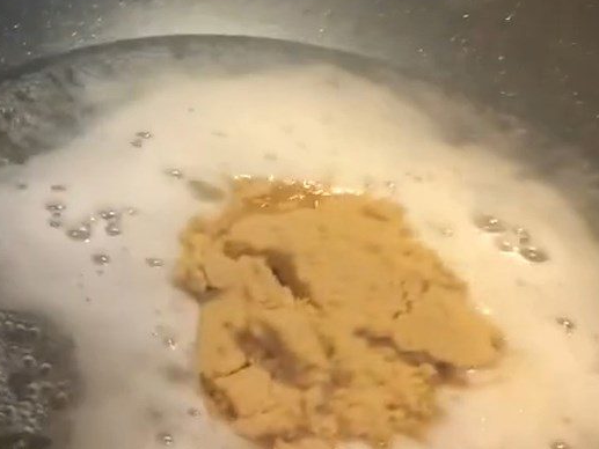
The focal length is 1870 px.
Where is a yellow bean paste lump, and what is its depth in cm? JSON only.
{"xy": [324, 321], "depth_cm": 45.9}
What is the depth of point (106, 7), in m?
0.549
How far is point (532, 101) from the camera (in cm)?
54.2
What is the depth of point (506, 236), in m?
0.507
